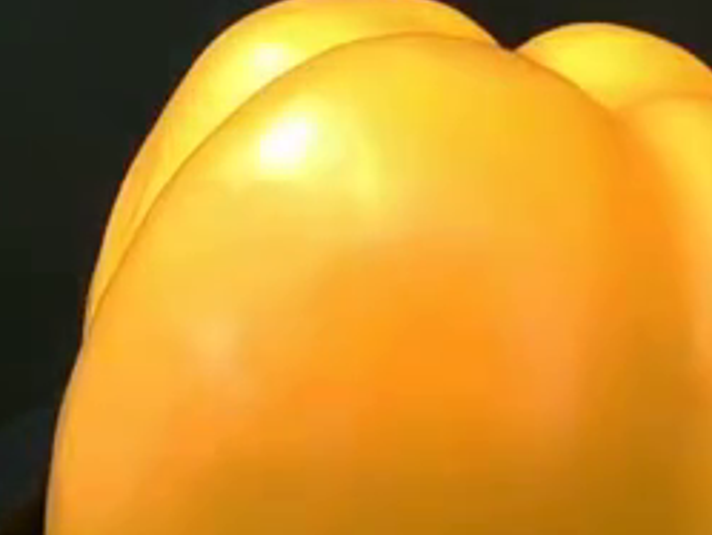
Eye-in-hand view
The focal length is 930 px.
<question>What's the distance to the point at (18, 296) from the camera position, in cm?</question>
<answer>37.2 cm</answer>
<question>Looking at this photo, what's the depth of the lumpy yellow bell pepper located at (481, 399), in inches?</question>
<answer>2.2 in</answer>
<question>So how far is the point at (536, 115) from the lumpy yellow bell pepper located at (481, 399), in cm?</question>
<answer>2.0 cm</answer>
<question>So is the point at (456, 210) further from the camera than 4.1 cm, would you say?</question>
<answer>yes</answer>
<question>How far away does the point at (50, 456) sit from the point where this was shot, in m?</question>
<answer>0.083 m</answer>
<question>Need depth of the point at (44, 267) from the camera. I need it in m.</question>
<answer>0.364 m</answer>
